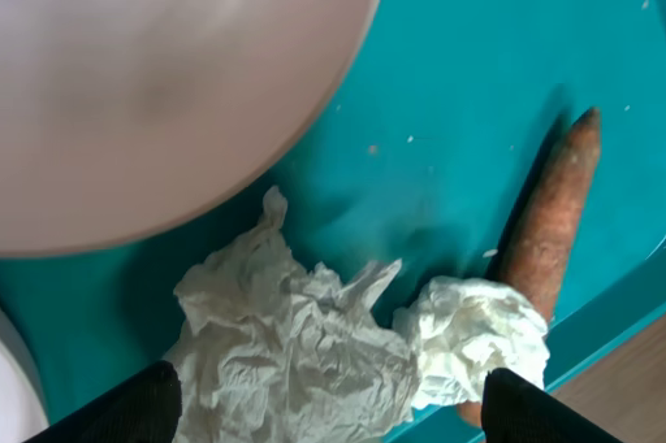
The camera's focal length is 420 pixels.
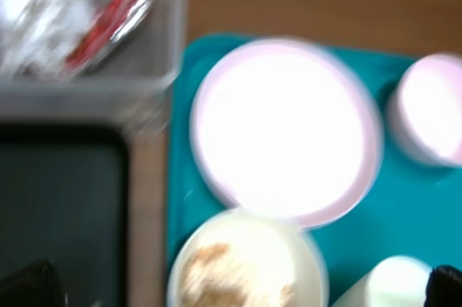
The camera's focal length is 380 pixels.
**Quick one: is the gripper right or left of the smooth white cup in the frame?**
Left.

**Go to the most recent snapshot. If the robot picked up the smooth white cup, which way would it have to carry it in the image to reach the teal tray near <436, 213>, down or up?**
Down.

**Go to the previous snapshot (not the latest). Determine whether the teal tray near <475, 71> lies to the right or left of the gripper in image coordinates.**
Right.

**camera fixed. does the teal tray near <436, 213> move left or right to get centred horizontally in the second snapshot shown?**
Left.

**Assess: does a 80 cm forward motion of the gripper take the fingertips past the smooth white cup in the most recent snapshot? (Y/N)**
Y.

